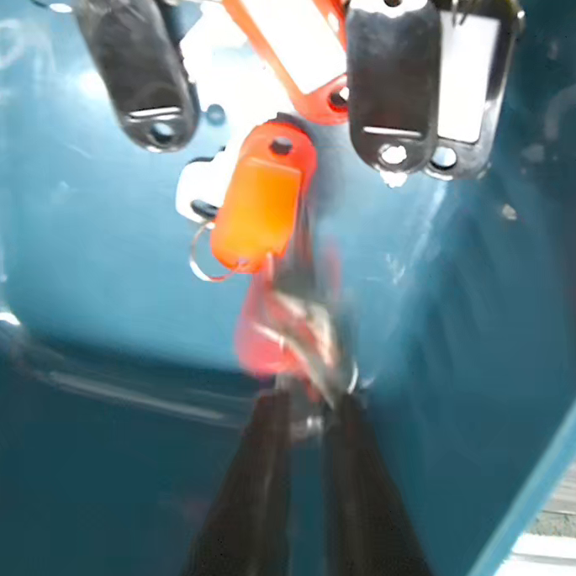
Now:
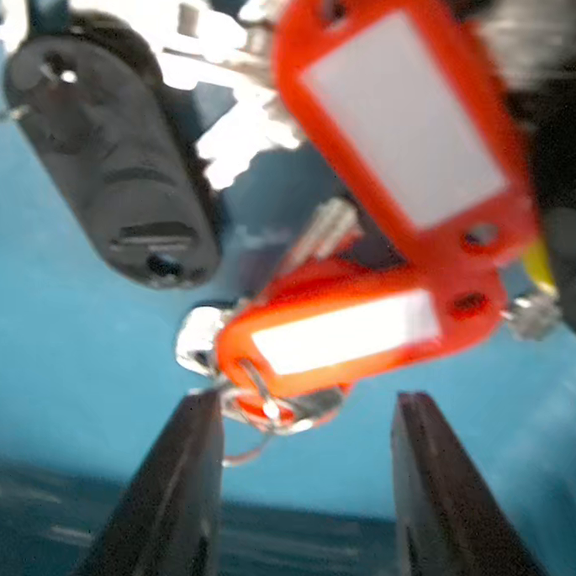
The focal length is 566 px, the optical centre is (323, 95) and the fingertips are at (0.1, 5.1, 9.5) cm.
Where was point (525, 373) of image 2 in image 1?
[402, 219]
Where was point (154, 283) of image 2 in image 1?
[155, 149]
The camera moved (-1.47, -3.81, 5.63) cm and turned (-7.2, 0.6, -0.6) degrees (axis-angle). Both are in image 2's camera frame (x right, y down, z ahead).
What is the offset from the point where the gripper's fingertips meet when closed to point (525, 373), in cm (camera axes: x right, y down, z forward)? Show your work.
In image 1: (402, 219)
Lens distortion: small
With the camera's turn undone = (402, 219) rotated by (7.2, -0.6, 0.6) degrees = (394, 147)
Parallax in y = 147 - 373 = -226 px
Pixels from centre = 147 - 95 = 52 px
Depth = (focal length * move down - pixels from centre * move ahead) / parallax = (566 * (-3.81) - 52 * 5.63) / (-226) = (-2156.46 - 292.76) / (-226) = -2449.22 / (-226) = 10.8 cm
Right of the camera ~ 3.9 cm
Down from the camera ~ 5.0 cm
From the fingertips = (right, down, depth) - fingertips = (3.9, 5.0, 10.8) - (0.1, 5.1, 9.5) = (3.8, -0.1, 1.3) cm
Would the fingertips close on that exact spot? maybe
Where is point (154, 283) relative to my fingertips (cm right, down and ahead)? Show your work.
In image 1: (155, 149)
Lens distortion: small
With the camera's turn undone = (155, 149) rotated by (7.2, -0.6, 0.6) degrees = (149, 76)
Parallax in y = 76 - 283 = -207 px
Pixels from centre = 76 - 95 = -19 px
Depth = (focal length * move down - pixels from centre * move ahead) / parallax = (566 * (-3.81) - (-19) * 5.63) / (-207) = (-2156.46 - (-106.97)) / (-207) = -2049.49 / (-207) = 9.9 cm
Right of the camera ~ -3.0 cm
Down from the camera ~ 3.1 cm
From the fingertips = (right, down, depth) - fingertips = (-3.0, 3.1, 9.9) - (0.1, 5.1, 9.5) = (-3.1, -2.0, 0.4) cm
Would the fingertips close on that exact spot? maybe
